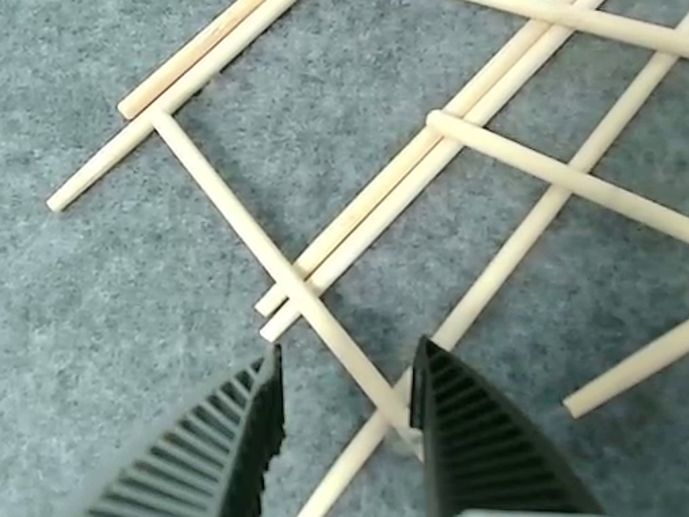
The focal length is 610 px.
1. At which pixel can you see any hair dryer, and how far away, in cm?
The camera can't see the hair dryer from here.
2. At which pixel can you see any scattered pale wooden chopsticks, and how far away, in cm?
(x=497, y=104), 16.8 centimetres
